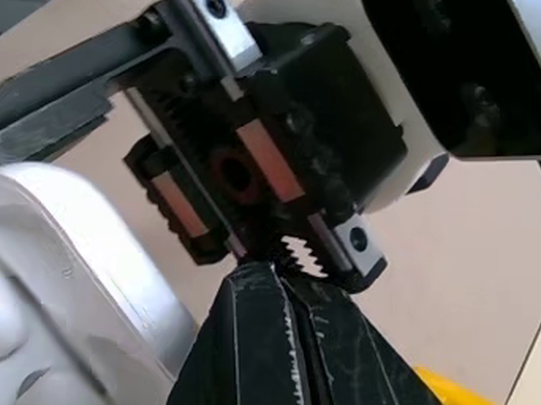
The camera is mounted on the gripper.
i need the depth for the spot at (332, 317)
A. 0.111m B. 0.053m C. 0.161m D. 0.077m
D

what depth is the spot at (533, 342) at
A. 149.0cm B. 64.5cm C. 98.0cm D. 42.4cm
D

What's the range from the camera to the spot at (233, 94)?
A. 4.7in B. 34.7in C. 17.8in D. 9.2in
A

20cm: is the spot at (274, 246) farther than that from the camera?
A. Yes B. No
B

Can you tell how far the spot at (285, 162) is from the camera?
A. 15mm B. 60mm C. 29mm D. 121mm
D

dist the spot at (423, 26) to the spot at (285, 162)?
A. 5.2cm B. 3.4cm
B

